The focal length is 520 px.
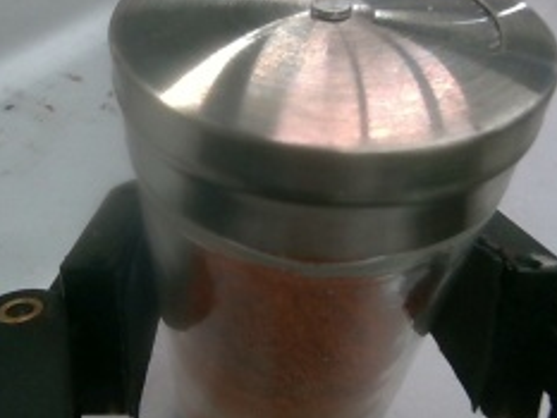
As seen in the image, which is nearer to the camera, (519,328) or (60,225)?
(519,328)

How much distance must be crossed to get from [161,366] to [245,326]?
73 mm

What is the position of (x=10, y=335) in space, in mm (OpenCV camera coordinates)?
(-31, 15, 59)

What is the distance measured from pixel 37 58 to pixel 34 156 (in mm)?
74

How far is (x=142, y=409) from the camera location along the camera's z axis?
126 mm

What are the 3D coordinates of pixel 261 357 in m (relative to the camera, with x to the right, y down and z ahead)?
(-0.002, 0.017, 0.062)

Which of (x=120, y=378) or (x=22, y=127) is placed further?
(x=22, y=127)

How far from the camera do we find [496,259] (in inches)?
2.83

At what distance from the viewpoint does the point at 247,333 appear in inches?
2.33

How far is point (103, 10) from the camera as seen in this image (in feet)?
0.889

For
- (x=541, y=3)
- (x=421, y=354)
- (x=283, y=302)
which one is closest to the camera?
(x=283, y=302)

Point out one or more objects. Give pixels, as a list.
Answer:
- steel lid (331, 144)

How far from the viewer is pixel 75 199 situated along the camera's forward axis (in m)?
0.173

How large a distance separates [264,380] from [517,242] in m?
0.040

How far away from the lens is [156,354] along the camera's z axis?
126mm

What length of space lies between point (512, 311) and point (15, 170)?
6.65 inches

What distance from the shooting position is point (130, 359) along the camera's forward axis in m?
0.071

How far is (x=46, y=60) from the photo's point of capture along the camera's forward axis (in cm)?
23.2
